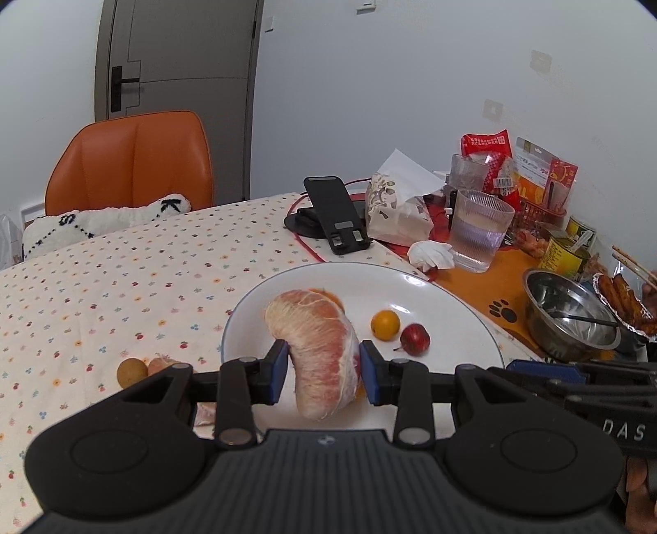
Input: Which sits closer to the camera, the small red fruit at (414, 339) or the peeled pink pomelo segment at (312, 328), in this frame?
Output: The peeled pink pomelo segment
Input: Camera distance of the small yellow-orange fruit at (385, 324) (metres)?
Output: Approximately 0.248 m
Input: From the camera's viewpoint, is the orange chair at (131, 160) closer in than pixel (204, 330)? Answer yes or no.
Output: No
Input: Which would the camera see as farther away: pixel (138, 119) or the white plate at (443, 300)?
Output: Pixel (138, 119)
